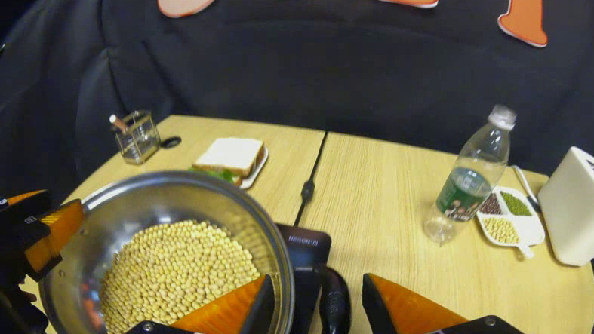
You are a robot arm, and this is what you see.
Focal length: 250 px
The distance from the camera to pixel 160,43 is 55.2 cm.
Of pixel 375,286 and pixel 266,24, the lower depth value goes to pixel 375,286.
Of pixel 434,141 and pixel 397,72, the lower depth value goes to pixel 397,72.
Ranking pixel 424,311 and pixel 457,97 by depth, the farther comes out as pixel 457,97.
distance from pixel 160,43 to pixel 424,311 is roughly 83.4 cm
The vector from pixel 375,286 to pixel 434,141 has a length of 56.1 cm.
